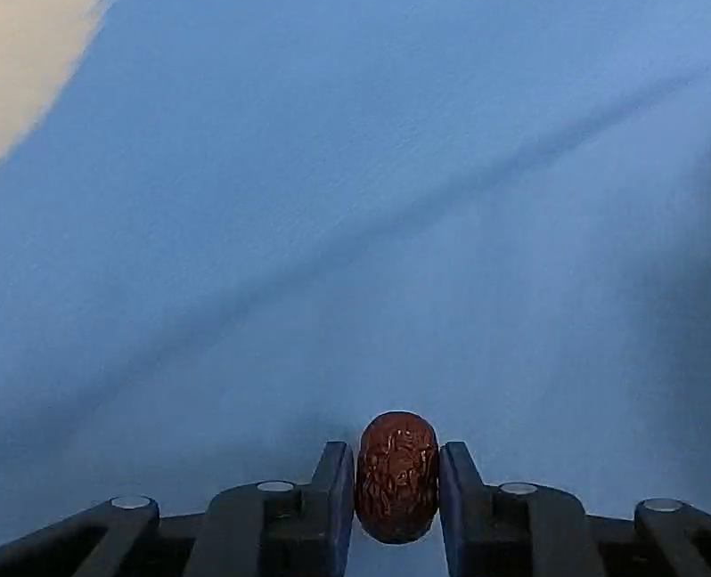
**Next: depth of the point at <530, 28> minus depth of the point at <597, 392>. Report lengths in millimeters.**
56

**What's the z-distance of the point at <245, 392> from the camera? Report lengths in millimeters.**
208

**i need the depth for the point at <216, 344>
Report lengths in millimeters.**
214

